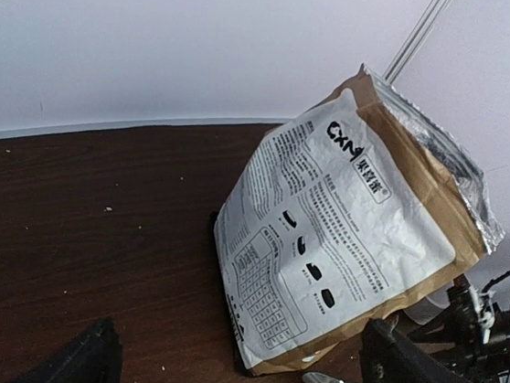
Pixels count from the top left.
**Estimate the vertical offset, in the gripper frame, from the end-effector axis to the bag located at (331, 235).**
Down: 2 in.

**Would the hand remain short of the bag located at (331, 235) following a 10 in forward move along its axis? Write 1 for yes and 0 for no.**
0

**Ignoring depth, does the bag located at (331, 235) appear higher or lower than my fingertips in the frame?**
Higher.

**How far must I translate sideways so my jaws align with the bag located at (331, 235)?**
Right: 3 in.

